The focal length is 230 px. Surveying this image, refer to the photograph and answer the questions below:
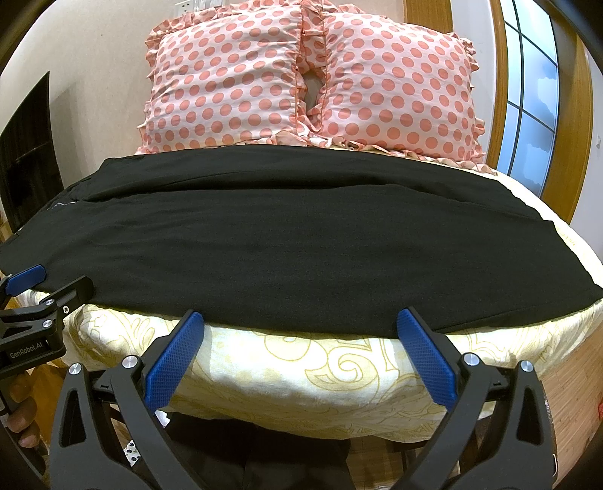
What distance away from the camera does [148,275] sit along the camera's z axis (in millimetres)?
135

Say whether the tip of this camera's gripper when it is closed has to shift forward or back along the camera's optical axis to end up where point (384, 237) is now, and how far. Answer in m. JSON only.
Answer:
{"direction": "forward", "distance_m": 0.038}

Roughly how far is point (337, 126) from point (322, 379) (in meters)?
0.48

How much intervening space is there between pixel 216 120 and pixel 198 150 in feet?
0.34

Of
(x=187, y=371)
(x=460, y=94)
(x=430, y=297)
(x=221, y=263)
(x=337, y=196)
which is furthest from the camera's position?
(x=460, y=94)

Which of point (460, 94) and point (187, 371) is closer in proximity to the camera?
point (187, 371)

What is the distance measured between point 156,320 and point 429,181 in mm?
320

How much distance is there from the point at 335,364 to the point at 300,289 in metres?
0.05

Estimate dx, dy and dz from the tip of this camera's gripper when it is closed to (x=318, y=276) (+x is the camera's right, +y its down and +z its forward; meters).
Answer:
(0.010, -0.018, 0.008)

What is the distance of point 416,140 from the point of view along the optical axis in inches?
16.31

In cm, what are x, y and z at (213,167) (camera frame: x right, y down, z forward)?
(-12.0, -10.8, 29.1)

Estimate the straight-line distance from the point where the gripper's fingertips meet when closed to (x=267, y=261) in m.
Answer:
0.04

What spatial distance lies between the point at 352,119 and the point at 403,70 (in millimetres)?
169

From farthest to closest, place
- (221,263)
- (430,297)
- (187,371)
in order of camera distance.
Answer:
(221,263), (430,297), (187,371)

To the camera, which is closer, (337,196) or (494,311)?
(494,311)

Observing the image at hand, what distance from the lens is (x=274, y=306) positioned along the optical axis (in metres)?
0.12

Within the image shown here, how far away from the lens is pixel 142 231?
18.1 centimetres

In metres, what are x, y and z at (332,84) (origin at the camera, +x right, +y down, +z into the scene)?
(0.074, -0.369, 0.436)

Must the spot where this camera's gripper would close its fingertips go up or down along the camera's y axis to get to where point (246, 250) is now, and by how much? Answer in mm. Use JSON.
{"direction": "up", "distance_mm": 33}

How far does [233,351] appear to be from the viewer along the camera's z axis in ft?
0.33

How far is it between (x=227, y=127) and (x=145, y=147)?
0.30 metres

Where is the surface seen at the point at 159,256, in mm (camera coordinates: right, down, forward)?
(-105, 8, 151)

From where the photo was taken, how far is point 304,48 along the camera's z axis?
16.32 inches

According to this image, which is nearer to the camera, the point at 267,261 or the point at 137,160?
the point at 267,261

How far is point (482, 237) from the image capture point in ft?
0.56

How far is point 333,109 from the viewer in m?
0.45

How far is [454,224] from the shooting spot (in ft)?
0.61
